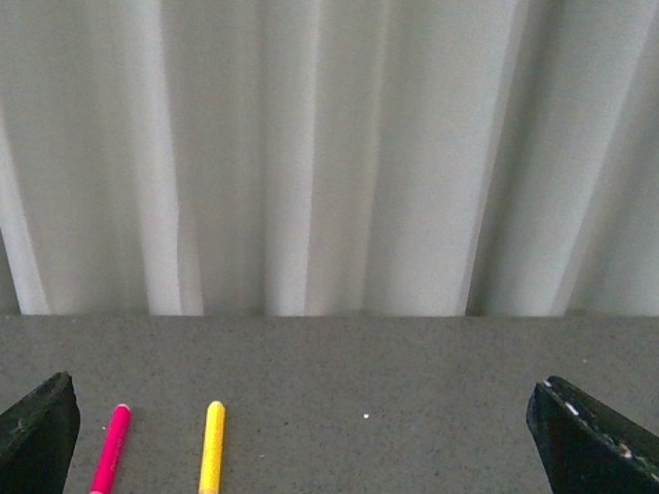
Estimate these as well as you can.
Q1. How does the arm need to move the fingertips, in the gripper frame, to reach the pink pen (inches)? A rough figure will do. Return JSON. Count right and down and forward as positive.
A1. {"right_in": -5, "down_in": 11, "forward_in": 8}

